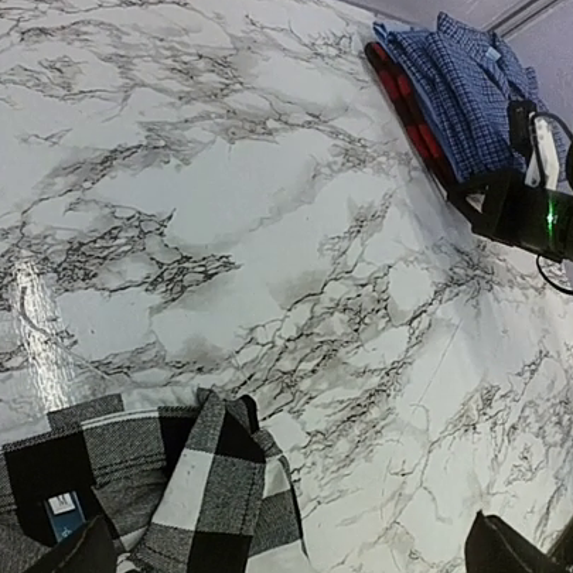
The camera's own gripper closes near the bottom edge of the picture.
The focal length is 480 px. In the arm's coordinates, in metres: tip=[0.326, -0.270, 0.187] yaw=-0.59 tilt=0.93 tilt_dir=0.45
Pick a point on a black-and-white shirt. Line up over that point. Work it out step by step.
Black-and-white shirt: pixel (181, 473)
Spot straight below the gripper: (125, 499)
Gap right in the picture ~ 0.023 m
Gap up in the picture ~ 0.014 m
Picture right, in the arm's axes = (cos(yaw), sin(yaw)) = (cos(-0.59), sin(-0.59)) = (0.831, -0.556)
Picture up, in the arm's axes = (-sin(yaw), cos(yaw)) = (0.556, 0.831)
Move = gap right * picture right + gap up * picture up = 0.023 * (0.831, -0.556) + 0.014 * (0.556, 0.831) = (0.027, -0.001) m
New position = tip + move = (0.326, -0.270) + (0.027, -0.001) = (0.353, -0.271) m
Length of the move = sqrt(0.027**2 + (-0.001)**2) = 0.027 m
Lined up already (within 0.02 m)? 0.027 >= 0.02, so no
